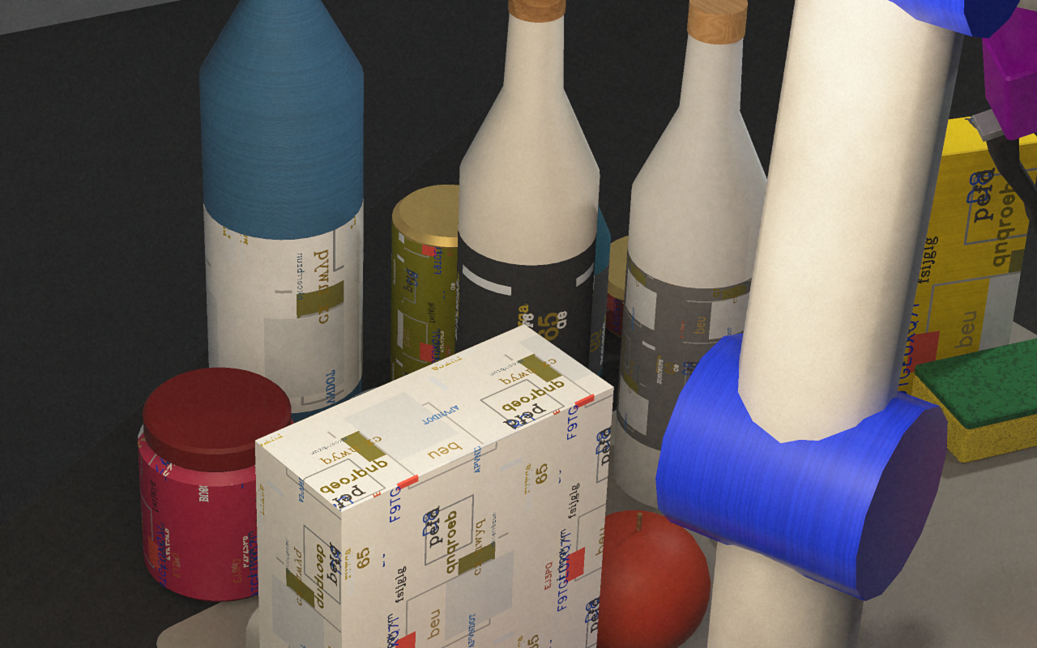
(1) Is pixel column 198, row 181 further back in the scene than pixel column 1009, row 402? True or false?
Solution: true
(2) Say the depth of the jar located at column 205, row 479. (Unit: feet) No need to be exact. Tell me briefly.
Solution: About 5 feet from the camera.
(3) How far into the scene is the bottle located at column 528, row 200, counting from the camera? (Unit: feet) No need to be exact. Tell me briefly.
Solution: It's about 5 feet away.
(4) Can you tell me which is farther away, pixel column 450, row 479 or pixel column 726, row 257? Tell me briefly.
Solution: pixel column 726, row 257
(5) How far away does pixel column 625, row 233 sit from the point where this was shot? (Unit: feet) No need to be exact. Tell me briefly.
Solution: 6 feet from the camera.
